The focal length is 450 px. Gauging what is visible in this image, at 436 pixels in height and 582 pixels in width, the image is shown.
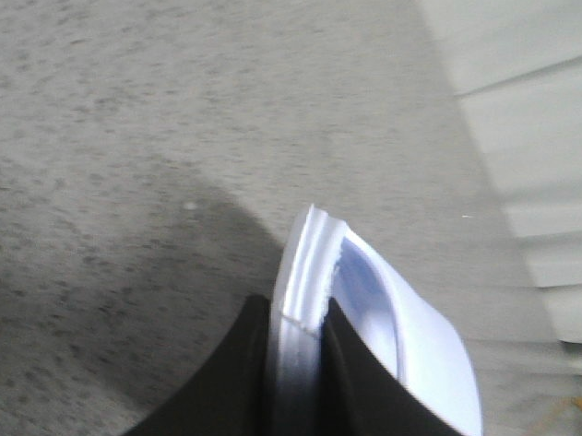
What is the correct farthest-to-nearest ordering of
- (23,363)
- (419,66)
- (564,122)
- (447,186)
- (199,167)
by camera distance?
(564,122) > (447,186) > (419,66) > (199,167) > (23,363)

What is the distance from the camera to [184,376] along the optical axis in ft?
0.624

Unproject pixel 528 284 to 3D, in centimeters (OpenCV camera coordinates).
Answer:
(34.6, 9.6, 67.2)

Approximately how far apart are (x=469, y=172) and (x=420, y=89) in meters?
0.137

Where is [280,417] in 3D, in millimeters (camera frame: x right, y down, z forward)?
(-2, 37, 88)

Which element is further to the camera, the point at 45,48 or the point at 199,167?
the point at 199,167

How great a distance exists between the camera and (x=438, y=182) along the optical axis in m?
0.432

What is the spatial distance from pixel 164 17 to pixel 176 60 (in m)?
0.019

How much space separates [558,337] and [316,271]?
85.1 centimetres

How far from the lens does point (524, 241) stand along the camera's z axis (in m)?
0.658

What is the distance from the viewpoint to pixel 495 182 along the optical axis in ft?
1.958

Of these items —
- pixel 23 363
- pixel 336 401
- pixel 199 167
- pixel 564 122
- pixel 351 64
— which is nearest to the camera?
pixel 336 401

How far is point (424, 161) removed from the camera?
0.411 metres

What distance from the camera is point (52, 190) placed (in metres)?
0.155

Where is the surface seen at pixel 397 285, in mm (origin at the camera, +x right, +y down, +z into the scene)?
(35, 22, 151)

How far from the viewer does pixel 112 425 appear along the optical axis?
16.5 centimetres

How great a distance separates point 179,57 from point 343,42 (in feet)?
0.501

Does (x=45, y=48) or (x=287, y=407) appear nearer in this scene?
(x=287, y=407)

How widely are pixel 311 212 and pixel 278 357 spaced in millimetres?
35

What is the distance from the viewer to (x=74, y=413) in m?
0.156

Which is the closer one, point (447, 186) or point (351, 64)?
point (351, 64)

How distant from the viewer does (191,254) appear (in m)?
0.198

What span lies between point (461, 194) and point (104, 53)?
15.68 inches
